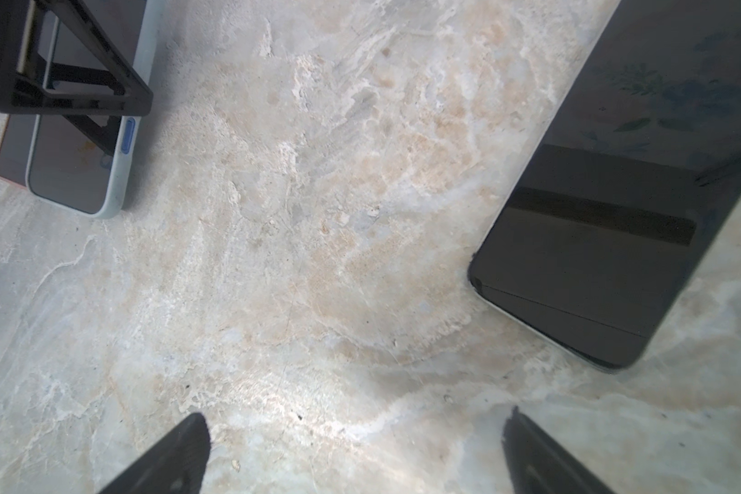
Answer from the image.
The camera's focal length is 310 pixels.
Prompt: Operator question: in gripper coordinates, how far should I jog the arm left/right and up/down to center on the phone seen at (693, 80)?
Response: 13.4 centimeters right, 9.1 centimeters up.

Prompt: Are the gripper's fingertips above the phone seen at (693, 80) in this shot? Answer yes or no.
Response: No.

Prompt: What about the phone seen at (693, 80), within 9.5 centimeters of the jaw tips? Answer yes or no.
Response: No.

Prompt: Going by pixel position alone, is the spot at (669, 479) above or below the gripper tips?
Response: Below.

